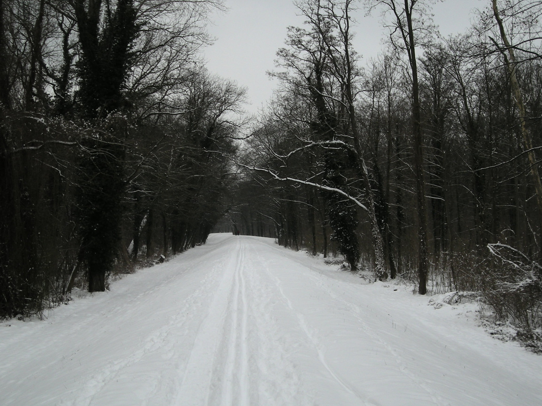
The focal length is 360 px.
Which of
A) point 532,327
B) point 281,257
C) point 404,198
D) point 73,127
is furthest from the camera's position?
point 404,198

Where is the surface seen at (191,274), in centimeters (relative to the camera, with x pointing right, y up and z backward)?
(-367, -330, -1620)

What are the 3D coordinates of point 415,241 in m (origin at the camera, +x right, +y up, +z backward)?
(6.42, -1.75, -16.69)

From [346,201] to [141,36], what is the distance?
1298cm

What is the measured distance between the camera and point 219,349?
6.11 metres

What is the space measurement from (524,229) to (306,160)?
47.1 ft

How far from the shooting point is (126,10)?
46.6 feet

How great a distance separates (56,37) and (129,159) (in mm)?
6749

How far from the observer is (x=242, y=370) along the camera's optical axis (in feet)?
17.3

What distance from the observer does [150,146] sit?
14.1 meters

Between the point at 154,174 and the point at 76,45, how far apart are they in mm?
6828

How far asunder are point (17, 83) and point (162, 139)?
5711 millimetres

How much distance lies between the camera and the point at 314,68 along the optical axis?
20066 mm

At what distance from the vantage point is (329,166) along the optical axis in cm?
2091

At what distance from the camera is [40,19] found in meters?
11.5

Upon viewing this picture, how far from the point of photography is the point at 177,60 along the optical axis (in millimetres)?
17916

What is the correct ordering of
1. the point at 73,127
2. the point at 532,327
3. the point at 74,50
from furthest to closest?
the point at 74,50 > the point at 73,127 > the point at 532,327

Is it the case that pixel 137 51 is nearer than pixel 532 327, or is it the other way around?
pixel 532 327

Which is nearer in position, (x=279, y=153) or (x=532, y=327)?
(x=532, y=327)

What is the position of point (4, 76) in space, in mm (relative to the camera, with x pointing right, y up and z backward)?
(-7474, 3540, -9734)

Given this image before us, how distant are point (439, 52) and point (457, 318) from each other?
14.5m

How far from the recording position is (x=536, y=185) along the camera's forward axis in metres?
10.8

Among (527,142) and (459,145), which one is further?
(459,145)
